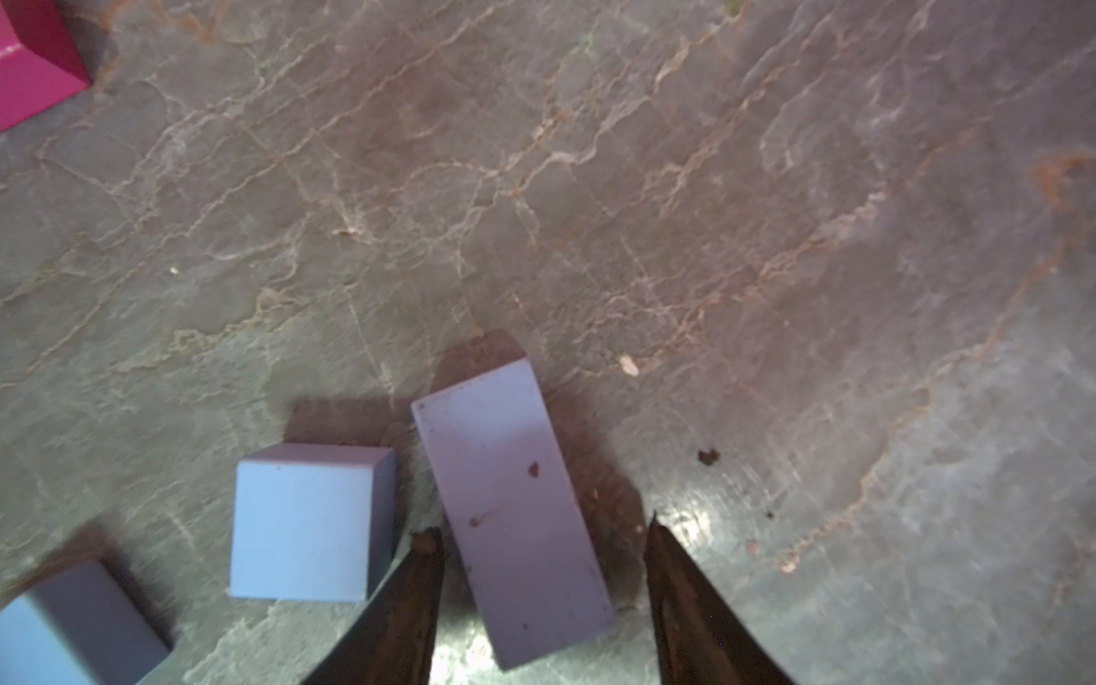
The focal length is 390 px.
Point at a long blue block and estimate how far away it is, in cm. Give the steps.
Location: (485, 426)
Opposite edges: (454, 534), (574, 494)
Apparent size = sqrt((574 - 454)^2 + (534 - 494)^2) = 126 px
Physical size: about 2.8 cm
Depth = focal length * physical size / apparent size = 390 * 2.8 / 126 = 8.7 cm
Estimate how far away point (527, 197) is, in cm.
10.3
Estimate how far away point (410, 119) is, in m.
0.103
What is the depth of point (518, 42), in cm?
10.4
